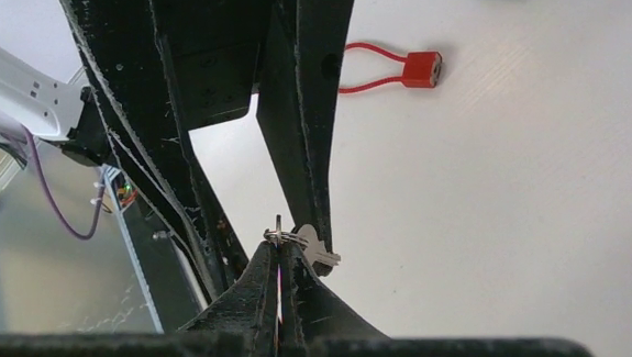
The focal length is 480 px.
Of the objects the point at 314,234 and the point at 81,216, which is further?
the point at 81,216

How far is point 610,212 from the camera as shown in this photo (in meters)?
0.370

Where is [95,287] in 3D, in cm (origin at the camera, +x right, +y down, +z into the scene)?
(-31.3, 15.4, 64.3)

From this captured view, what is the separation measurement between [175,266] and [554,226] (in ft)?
1.364

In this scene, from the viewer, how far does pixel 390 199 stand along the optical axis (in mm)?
465

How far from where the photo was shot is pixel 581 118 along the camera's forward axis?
402mm

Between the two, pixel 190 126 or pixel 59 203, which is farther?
pixel 59 203

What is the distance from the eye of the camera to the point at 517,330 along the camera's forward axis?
0.375 meters

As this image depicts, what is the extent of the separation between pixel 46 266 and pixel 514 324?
0.681 metres

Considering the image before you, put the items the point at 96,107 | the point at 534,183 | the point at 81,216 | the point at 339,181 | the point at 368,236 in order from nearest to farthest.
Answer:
1. the point at 534,183
2. the point at 368,236
3. the point at 339,181
4. the point at 96,107
5. the point at 81,216

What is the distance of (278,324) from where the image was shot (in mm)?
84

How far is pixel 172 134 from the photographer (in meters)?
0.144

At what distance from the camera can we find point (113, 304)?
0.611 m

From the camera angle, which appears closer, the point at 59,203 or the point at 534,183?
the point at 534,183

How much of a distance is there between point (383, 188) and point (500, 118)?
12.3 centimetres

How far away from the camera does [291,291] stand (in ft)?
0.326

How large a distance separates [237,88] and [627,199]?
0.323 metres

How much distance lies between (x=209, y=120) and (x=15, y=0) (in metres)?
0.732

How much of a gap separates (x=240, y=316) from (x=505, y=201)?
1.209 feet

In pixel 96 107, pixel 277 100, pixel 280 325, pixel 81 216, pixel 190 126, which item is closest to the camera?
pixel 280 325

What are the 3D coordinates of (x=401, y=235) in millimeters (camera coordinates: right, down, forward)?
(79, 53, 447)

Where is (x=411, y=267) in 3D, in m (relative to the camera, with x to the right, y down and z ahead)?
(0.085, 0.081, 0.432)

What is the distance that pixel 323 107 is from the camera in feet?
0.528
